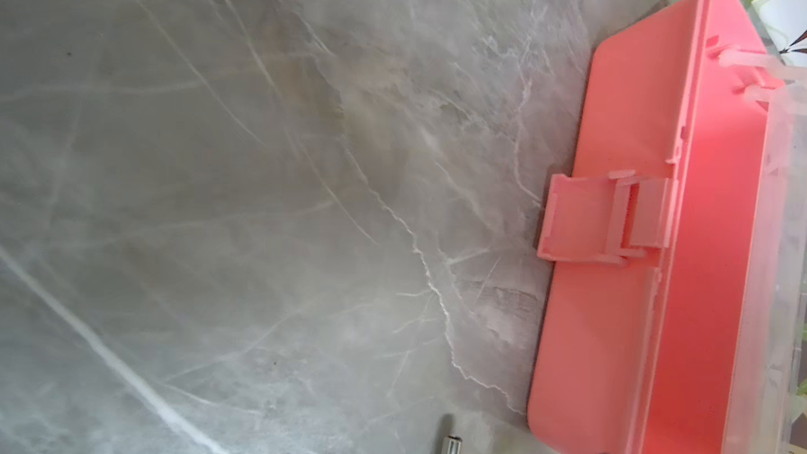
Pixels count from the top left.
the flipped-out pink latch @ column 608, row 216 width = 6.5 cm
the flipped-out pink latch @ column 608, row 216 distance to camera = 20.6 cm
